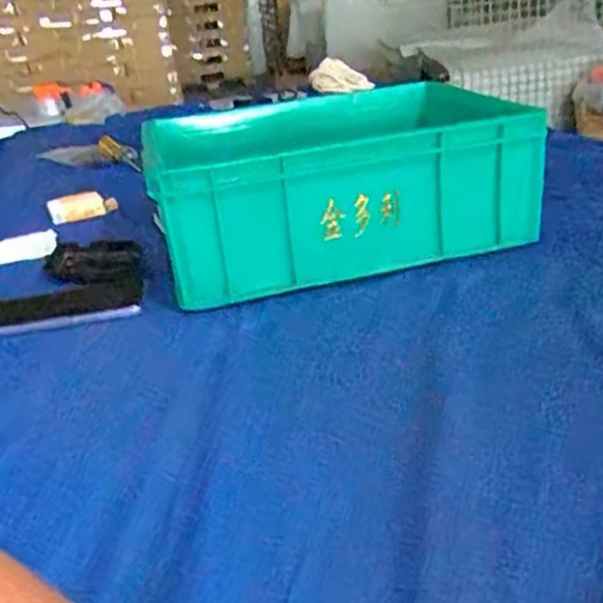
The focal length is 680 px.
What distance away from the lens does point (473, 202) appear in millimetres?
723

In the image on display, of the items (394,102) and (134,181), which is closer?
(394,102)

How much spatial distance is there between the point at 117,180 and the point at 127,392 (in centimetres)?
72.8

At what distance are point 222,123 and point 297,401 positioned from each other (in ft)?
1.437

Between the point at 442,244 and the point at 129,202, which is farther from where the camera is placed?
the point at 129,202

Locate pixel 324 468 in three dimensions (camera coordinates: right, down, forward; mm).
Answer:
(24, 174, 720)

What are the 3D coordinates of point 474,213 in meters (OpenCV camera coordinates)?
(0.186, -0.095, 0.724)

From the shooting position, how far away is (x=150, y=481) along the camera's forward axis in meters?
0.741

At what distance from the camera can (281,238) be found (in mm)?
696

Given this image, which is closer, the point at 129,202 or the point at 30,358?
the point at 30,358

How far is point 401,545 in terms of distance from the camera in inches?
27.72

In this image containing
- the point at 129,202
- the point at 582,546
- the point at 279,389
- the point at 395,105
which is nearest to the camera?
the point at 582,546

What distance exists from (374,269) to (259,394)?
7.04 inches

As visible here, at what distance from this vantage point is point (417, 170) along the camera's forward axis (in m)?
0.701

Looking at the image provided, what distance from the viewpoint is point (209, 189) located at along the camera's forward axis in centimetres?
64.5

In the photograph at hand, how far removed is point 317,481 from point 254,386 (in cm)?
12.1

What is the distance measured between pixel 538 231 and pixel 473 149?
0.392ft

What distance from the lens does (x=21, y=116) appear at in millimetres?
2112

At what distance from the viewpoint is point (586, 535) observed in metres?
0.636

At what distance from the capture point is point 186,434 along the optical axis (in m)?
0.733

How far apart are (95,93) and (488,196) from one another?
1.624 meters

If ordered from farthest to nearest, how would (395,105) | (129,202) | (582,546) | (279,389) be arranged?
(129,202), (395,105), (279,389), (582,546)

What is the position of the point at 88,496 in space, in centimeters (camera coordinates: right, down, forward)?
(-22.8, 20.8, 74.4)
